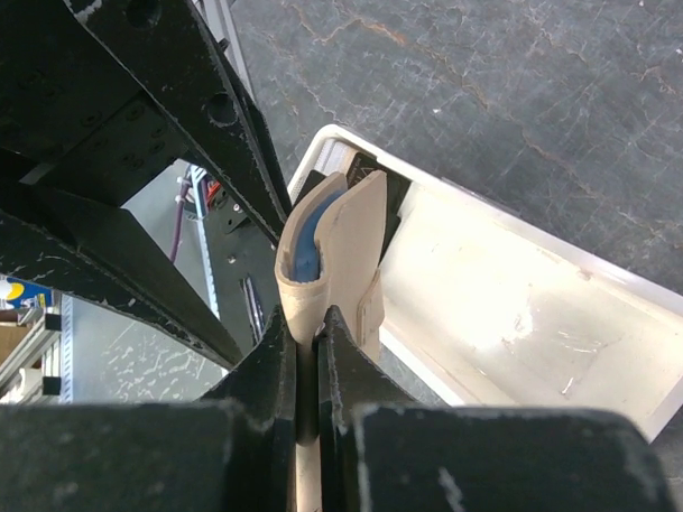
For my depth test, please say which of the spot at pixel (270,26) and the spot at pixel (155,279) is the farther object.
spot at pixel (270,26)
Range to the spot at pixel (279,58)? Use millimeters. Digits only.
525
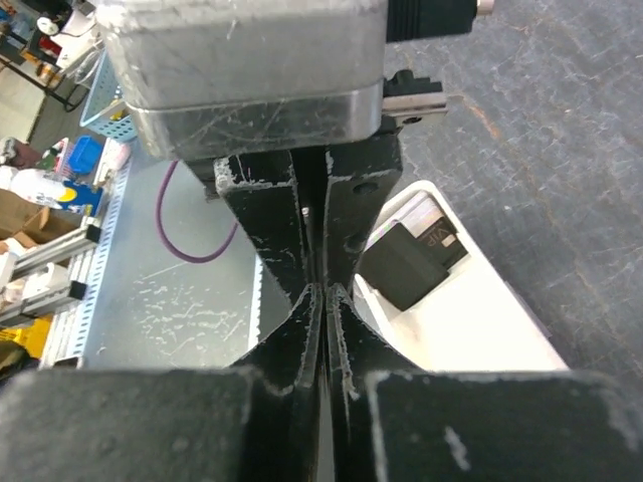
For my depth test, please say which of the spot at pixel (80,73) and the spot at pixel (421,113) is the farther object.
spot at pixel (80,73)
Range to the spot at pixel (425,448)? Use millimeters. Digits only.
30
